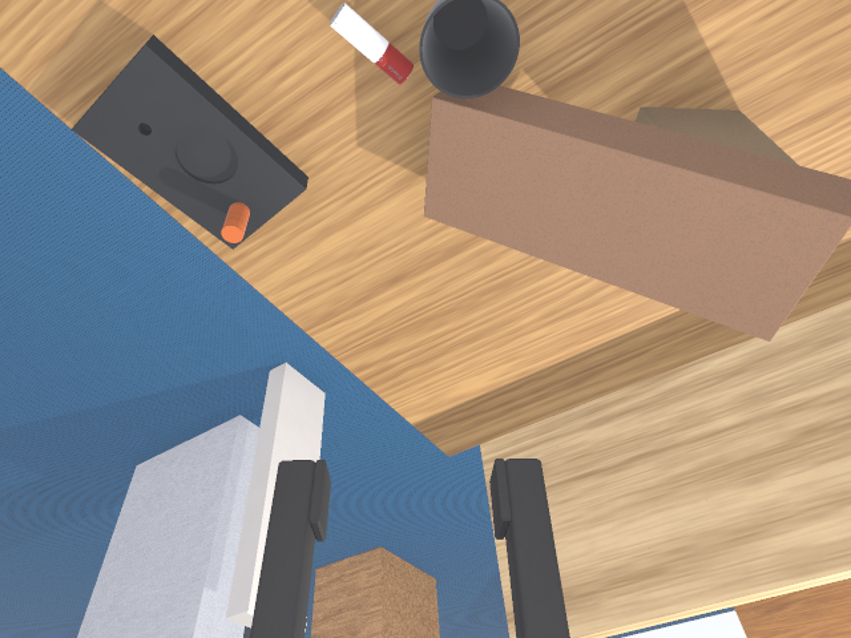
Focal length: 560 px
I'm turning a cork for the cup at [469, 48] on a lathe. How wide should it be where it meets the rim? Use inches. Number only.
2
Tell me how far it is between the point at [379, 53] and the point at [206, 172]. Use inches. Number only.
5
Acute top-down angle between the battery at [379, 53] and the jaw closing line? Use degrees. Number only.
41
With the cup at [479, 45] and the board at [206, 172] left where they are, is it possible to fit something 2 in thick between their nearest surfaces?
Yes.
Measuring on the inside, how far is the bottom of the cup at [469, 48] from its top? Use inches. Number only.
2
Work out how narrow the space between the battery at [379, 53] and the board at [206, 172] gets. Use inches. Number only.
3
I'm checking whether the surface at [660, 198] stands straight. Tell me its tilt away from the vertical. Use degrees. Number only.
58
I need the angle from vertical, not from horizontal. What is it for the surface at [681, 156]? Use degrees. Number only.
0
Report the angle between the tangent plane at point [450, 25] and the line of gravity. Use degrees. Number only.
90
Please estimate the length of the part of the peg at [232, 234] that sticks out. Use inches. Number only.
1
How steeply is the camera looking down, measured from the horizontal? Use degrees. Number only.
46
